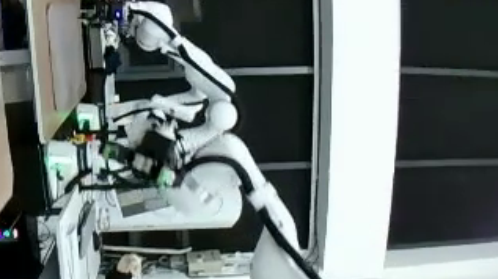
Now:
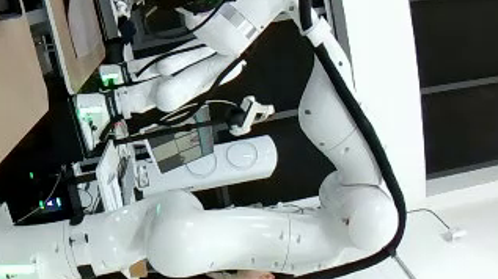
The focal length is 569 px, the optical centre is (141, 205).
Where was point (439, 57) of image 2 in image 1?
[419, 132]
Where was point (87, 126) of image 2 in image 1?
[54, 175]
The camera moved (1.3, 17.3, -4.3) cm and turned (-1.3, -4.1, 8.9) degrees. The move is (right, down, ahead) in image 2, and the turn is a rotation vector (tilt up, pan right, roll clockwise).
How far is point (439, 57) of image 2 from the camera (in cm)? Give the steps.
Same point in image 1: (419, 132)
Lens distortion: too large to triangulate
Depth by eye ≈ 456.5 cm
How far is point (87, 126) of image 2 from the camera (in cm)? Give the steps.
Same point in image 1: (54, 175)
Lens distortion: small
Corrected for the turn = (54, 175) rotated by (1.3, 4.1, -8.9) degrees = (90, 173)
Parallax in y = 173 - 126 = 47 px
Pixels from centre = 173 - 205 = -32 px
Depth = (focal length · move down - pixels from centre · move ahead) / parallax = (569 · 17.3 - (-32) · (-4.3)) / 47 = (9843.7 - 137.6) / 47 = 9706.1 / 47 = 206.5 cm
